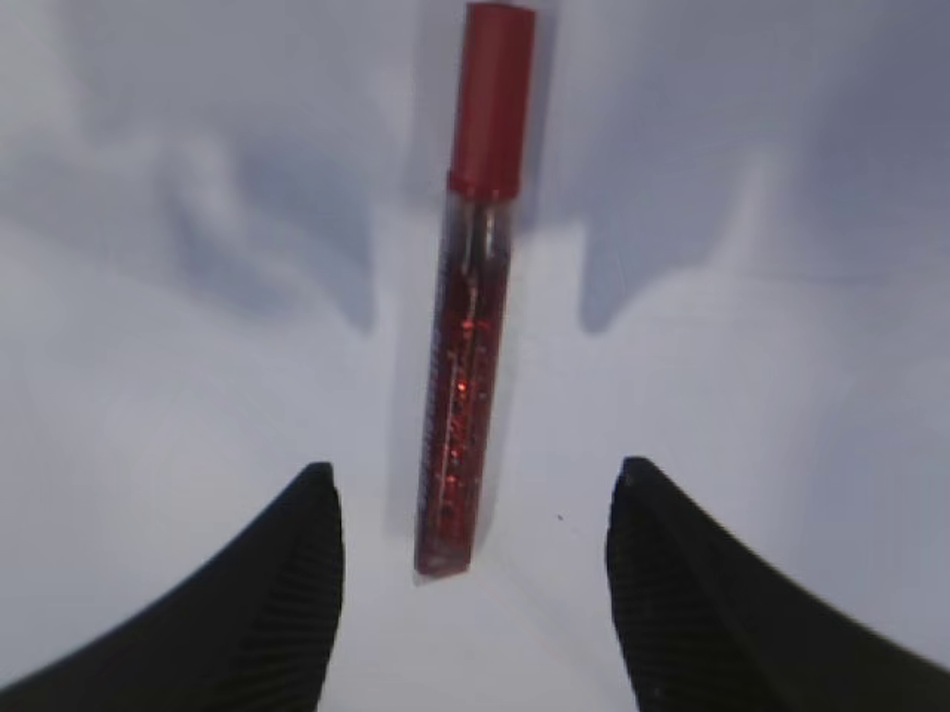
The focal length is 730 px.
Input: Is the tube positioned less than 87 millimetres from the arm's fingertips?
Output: Yes
